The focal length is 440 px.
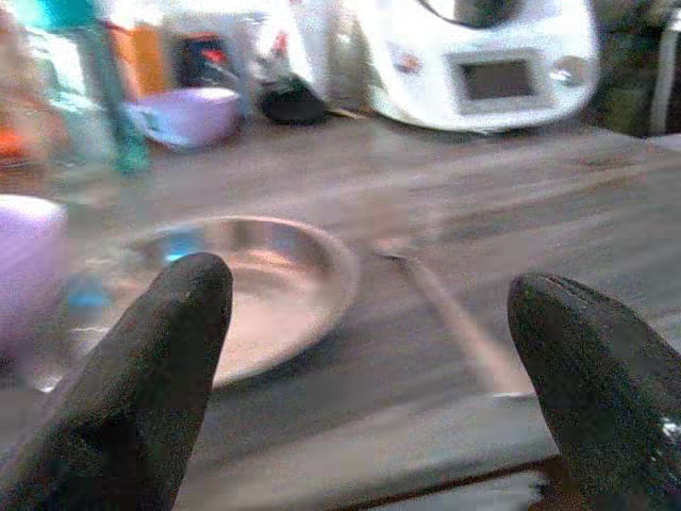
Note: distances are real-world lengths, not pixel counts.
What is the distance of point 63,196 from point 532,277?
470 mm

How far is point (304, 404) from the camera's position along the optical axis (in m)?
0.190

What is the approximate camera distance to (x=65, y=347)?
0.207 m

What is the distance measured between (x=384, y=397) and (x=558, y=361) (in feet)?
0.396

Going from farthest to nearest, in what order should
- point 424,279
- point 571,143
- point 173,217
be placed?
point 571,143, point 173,217, point 424,279

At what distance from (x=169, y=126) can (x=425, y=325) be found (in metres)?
0.443

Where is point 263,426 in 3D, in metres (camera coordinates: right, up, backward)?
(-0.034, -0.072, -0.181)

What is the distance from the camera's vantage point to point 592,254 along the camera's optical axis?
0.284 meters

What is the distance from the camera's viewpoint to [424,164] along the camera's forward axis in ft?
1.527

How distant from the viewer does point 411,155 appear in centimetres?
49.5

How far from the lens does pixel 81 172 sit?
0.408 meters

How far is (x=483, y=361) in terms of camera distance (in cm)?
20.6

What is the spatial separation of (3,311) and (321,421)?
5.66 inches

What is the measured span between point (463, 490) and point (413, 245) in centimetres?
17.1

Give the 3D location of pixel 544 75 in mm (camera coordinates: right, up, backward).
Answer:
(246, 222, -530)

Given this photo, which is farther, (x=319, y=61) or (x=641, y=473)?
(x=319, y=61)

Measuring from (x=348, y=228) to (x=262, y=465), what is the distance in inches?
7.97

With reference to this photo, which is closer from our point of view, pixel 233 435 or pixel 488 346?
pixel 233 435

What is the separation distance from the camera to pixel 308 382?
0.200 metres

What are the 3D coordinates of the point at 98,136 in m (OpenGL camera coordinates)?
(-0.237, 0.114, -0.414)

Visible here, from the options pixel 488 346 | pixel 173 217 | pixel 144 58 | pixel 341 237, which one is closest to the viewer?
pixel 488 346

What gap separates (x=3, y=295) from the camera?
18.1 cm

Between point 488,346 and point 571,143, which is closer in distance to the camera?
point 488,346
